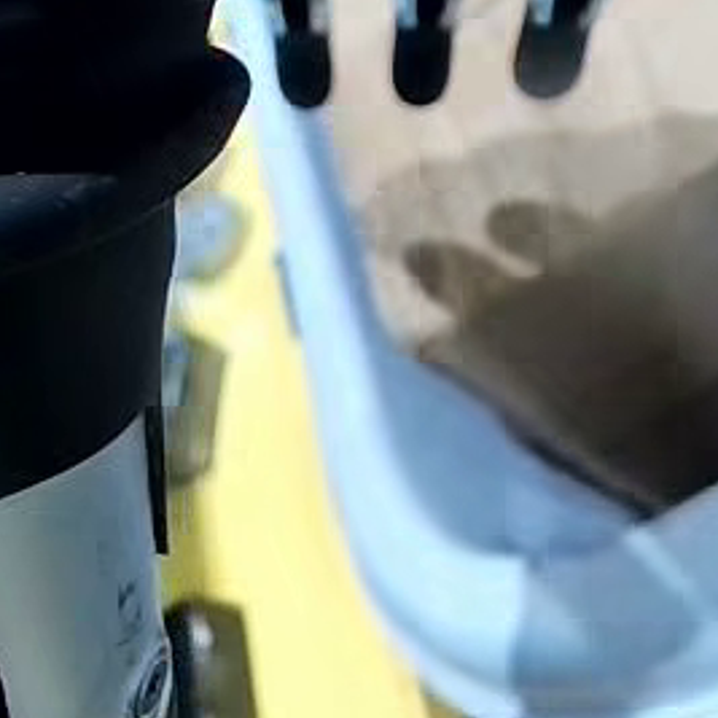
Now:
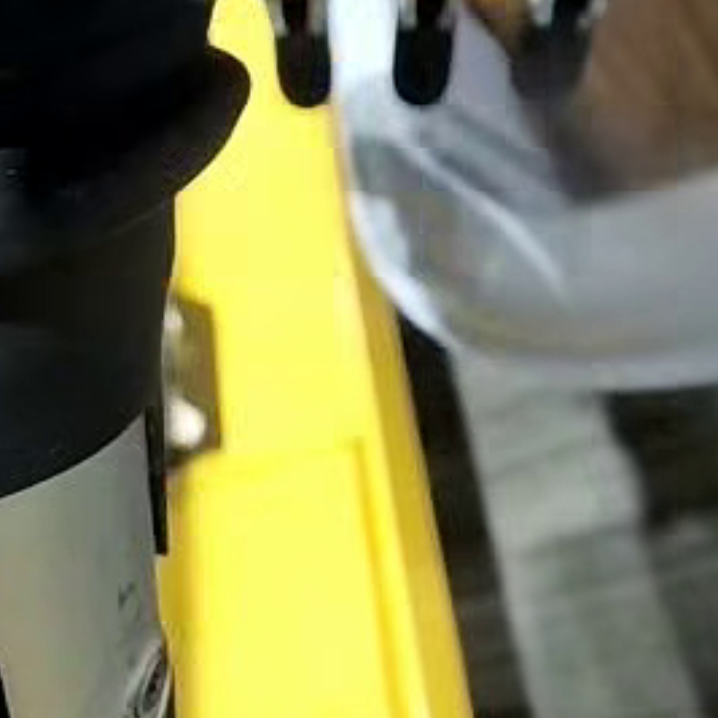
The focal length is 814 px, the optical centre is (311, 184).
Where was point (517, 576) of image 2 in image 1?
out of view
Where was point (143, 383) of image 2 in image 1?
on the gripper
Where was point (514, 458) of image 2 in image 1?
out of view
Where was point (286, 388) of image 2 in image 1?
[329, 695]
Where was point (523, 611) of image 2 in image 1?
out of view
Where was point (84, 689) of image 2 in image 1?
on the gripper
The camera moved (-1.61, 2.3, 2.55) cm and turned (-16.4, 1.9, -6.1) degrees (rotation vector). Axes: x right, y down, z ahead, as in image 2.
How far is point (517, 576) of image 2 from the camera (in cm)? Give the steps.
Same point in image 1: out of view, so can't triangulate
Estimated depth ≈ 56.8 cm
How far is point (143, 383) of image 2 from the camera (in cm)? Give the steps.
Same point in image 1: it moves with the camera, so can't triangulate
Estimated depth ≈ 7.4 cm
